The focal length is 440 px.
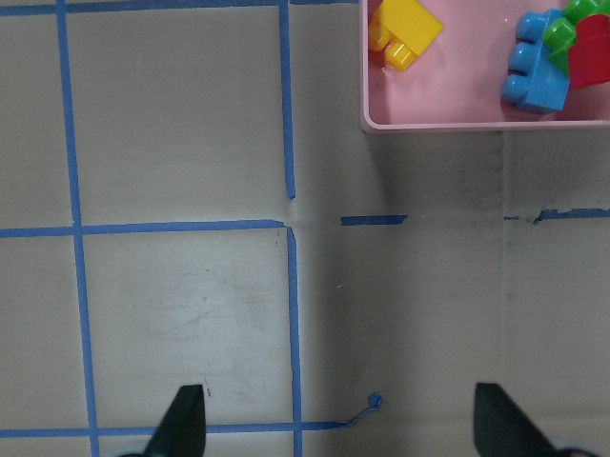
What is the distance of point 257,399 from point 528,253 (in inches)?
13.79

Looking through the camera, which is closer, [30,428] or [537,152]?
[537,152]

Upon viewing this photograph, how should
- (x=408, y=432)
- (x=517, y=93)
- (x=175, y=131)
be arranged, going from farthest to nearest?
1. (x=408, y=432)
2. (x=175, y=131)
3. (x=517, y=93)

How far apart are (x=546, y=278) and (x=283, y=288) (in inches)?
11.70

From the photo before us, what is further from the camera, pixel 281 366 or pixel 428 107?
pixel 281 366

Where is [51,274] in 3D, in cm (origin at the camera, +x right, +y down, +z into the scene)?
(-28.9, 5.0, 50.0)

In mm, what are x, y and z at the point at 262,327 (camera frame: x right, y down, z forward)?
(-51, 112, 505)

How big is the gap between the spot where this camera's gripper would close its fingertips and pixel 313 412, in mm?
386

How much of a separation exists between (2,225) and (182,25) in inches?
11.80

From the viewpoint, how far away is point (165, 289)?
0.501 meters

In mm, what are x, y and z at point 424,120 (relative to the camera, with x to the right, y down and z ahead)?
(127, -119, 479)

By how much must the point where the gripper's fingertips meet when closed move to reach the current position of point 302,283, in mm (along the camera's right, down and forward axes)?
(-18, 3, 340)

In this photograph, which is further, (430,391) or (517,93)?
(430,391)

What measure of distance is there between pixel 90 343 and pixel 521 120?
0.543 m

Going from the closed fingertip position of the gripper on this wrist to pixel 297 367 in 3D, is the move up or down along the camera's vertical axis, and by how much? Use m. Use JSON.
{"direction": "down", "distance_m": 0.101}

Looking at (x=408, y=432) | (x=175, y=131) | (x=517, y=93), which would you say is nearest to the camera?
(x=517, y=93)

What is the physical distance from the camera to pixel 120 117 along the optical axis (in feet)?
1.586

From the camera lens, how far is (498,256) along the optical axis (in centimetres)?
49.6

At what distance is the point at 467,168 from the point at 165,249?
1.142 ft

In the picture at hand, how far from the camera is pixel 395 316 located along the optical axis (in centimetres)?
50.3

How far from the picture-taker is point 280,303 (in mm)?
503

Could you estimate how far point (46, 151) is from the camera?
0.487m

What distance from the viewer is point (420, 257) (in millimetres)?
497

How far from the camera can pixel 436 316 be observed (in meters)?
0.503

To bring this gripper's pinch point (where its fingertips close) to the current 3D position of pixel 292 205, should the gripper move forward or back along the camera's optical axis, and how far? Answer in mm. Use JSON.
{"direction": "forward", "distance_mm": 332}

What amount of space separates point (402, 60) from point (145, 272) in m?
0.359

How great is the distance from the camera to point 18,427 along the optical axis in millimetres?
517
